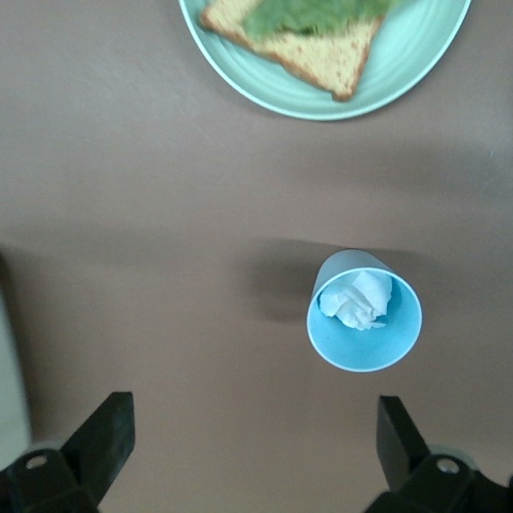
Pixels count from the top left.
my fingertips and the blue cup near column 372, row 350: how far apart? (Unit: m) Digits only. 0.163
